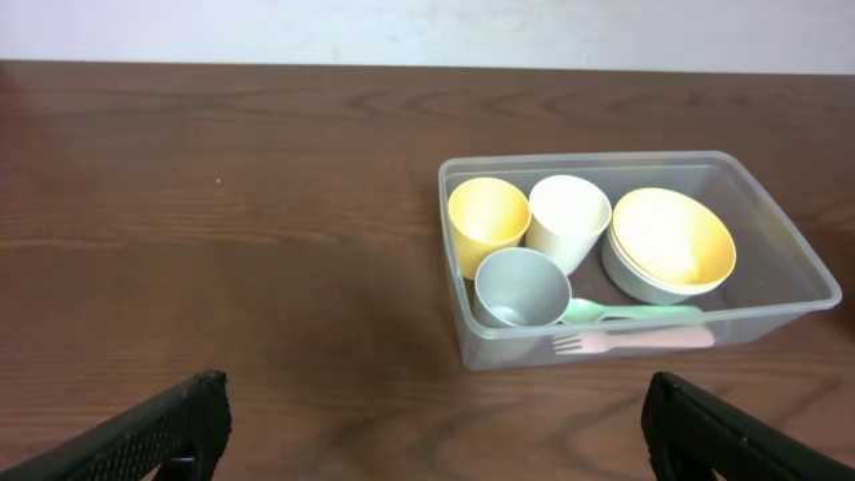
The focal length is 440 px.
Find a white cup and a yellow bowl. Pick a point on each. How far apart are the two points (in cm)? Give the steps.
White cup: pixel (571, 207), depth ≈ 41.6 cm
Yellow bowl: pixel (672, 235), depth ≈ 45.3 cm
Gap across the image ≈ 12.2 cm
Depth gap = 45.3 - 41.6 = 3.7 cm
Total distance = √(gap across the image² + depth gap²) = √(12.2² + 3.7²) = 12.7 cm
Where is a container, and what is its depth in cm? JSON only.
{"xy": [779, 286], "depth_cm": 38.6}
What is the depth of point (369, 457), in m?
0.340
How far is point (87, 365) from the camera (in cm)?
37.0
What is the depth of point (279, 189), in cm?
51.1
